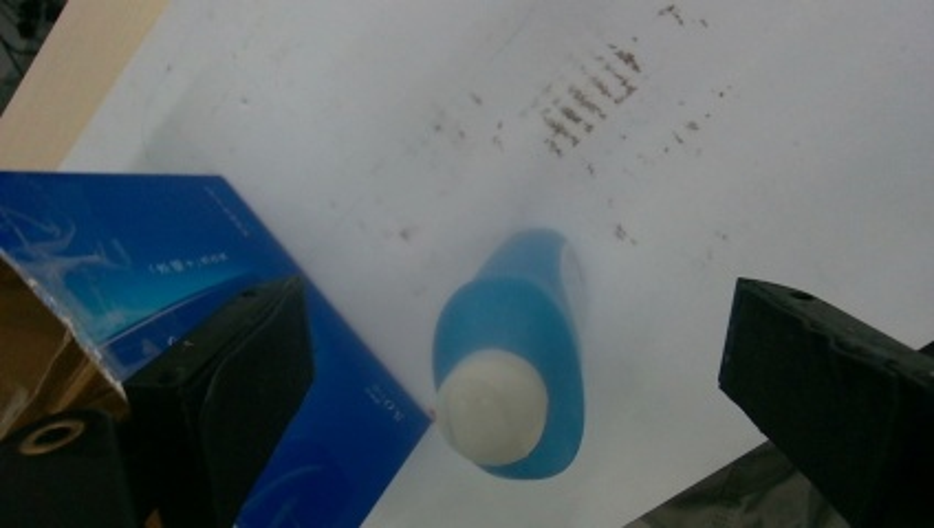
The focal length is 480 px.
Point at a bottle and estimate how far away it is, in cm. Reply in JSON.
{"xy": [514, 355], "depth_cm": 14.4}
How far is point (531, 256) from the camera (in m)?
0.292
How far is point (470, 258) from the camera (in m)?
0.325
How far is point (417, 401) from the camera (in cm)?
35.3
